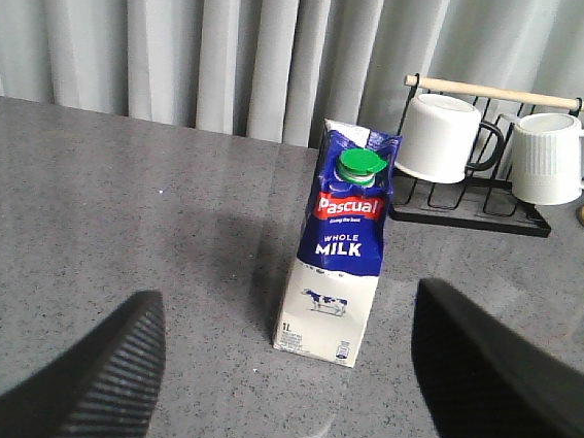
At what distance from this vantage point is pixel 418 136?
60.8 cm

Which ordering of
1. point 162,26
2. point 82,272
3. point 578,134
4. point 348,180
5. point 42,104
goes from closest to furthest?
1. point 348,180
2. point 82,272
3. point 578,134
4. point 162,26
5. point 42,104

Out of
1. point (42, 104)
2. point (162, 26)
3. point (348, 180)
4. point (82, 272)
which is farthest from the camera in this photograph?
point (42, 104)

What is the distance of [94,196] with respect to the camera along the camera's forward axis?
2.014 ft

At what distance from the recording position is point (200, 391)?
16.49 inches

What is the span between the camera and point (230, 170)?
715 millimetres

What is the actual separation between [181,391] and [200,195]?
29.0cm

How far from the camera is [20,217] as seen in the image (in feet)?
1.840

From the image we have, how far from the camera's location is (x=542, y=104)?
64.9 centimetres

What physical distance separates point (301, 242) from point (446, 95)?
36.7cm

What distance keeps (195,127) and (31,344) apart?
0.470 m

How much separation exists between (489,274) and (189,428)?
0.392m

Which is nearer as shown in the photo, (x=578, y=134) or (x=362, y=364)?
(x=362, y=364)

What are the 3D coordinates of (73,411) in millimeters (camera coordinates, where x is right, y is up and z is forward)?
(-31, -27, 74)

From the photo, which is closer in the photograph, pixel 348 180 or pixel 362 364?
pixel 348 180

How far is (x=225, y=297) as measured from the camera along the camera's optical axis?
1.665 ft

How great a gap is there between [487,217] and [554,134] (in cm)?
15.1

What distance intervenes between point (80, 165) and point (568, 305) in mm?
620

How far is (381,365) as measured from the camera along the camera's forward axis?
47.0cm

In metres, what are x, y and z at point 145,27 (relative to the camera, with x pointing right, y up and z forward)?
(-0.207, 0.272, 0.711)

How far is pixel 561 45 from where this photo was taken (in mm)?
700

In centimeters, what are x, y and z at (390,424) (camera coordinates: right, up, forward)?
(8.0, -16.6, 42.2)

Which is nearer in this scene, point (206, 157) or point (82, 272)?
point (82, 272)
